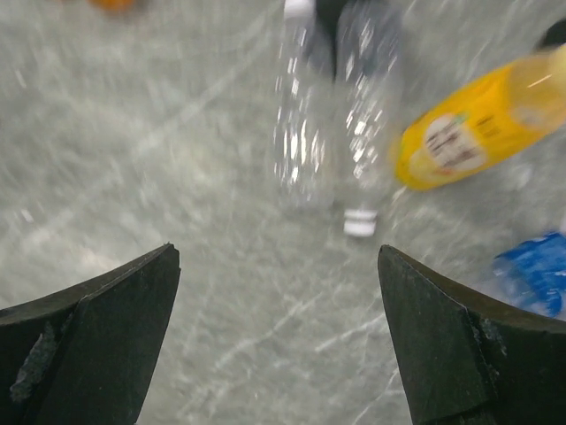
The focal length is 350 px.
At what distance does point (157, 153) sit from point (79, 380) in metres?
0.31

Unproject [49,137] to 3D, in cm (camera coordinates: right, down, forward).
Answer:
(-24.9, -7.6, 35.6)

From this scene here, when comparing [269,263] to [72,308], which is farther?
[269,263]

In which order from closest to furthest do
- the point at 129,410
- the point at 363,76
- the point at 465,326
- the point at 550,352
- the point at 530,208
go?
the point at 550,352, the point at 465,326, the point at 129,410, the point at 363,76, the point at 530,208

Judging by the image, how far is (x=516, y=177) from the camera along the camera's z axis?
380 mm

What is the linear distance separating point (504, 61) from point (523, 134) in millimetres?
241

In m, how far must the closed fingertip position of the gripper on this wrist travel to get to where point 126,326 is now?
0.07

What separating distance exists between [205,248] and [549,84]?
0.30m

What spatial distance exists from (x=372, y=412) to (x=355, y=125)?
289 mm

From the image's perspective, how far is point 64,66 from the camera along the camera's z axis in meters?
0.36

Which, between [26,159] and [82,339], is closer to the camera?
[82,339]

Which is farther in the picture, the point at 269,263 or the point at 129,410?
the point at 269,263

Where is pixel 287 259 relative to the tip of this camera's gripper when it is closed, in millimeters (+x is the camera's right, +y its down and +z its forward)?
(4, 32, 208)

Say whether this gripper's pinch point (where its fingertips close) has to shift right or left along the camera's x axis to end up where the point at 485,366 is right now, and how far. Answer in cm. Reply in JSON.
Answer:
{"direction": "right", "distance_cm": 4.4}

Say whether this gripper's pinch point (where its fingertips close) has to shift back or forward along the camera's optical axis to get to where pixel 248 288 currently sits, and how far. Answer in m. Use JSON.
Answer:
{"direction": "forward", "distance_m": 0.204}

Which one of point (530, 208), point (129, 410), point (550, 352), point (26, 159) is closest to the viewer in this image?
point (550, 352)

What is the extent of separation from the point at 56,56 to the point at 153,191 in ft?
0.59

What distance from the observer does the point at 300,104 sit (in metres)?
0.37

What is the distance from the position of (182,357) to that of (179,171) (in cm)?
18.7

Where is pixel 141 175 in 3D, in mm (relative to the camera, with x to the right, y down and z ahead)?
(-152, -36, 357)

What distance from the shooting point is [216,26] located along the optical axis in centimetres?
37.6

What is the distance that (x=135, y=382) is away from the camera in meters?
0.11

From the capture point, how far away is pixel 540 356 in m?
0.05

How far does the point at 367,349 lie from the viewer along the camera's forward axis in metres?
0.35

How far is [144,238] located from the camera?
35.2cm

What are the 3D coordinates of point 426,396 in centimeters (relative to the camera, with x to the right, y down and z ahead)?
(3.8, 5.2, 9.6)

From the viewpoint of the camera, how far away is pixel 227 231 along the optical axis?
357 millimetres
